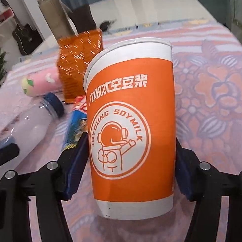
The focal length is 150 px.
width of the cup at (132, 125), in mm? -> approximately 57 mm
